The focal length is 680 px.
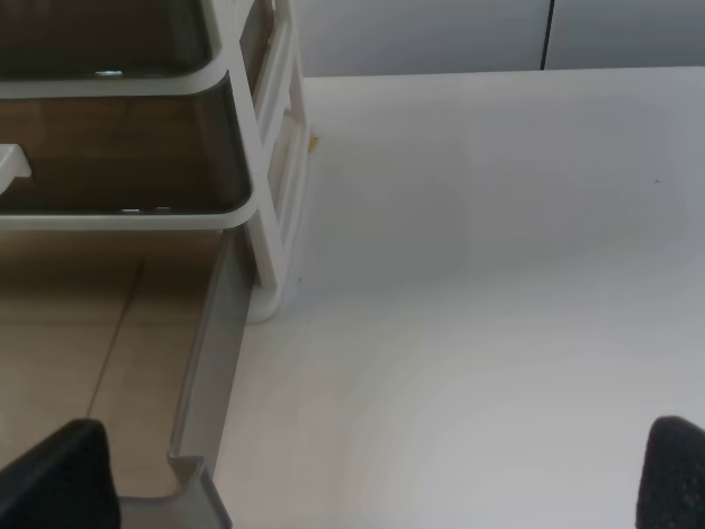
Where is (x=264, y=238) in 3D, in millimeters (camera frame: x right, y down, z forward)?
(-46, -14, 355)

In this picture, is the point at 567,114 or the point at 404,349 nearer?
the point at 404,349

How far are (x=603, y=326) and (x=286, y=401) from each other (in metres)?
0.183

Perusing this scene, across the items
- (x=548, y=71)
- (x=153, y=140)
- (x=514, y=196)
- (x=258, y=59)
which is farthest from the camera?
(x=548, y=71)

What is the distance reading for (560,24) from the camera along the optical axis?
1.940ft

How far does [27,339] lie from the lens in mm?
434

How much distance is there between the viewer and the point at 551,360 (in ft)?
1.237

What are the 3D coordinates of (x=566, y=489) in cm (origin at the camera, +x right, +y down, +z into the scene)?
(10.1, 10.7, 32.8)

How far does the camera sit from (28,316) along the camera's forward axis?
1.458 ft

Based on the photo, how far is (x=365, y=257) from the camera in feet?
1.427

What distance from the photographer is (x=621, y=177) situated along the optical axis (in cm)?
47.2

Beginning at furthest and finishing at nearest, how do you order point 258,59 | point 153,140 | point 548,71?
point 548,71 > point 258,59 > point 153,140

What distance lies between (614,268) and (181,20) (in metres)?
0.290

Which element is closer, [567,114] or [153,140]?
[153,140]

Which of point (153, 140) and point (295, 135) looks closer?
point (153, 140)

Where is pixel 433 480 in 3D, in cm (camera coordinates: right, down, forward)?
(3.9, 10.5, 33.4)

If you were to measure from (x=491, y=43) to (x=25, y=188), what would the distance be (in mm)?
421

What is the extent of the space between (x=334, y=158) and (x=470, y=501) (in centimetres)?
26.4

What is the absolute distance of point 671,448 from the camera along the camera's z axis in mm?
101

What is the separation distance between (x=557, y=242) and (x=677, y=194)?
0.311 ft

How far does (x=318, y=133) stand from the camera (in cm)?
51.4

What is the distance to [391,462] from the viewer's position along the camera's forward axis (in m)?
0.342

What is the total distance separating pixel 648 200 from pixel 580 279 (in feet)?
0.287
